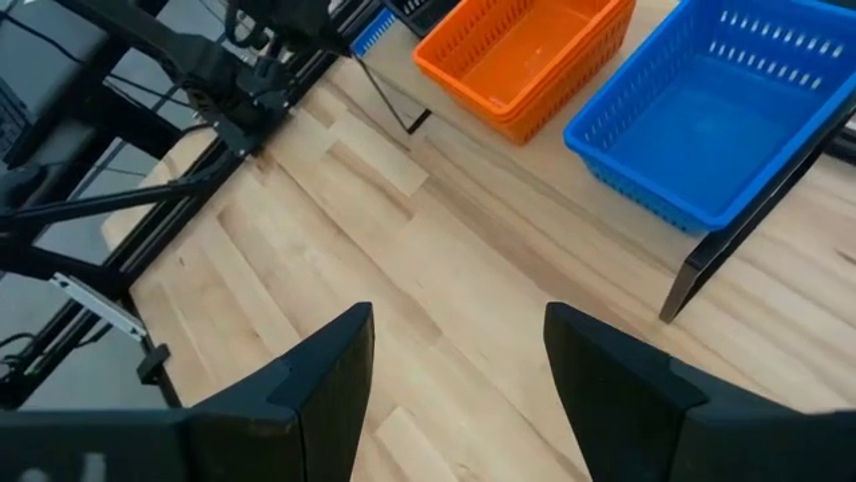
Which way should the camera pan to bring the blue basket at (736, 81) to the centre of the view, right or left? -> right
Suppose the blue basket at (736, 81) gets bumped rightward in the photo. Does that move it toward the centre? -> no
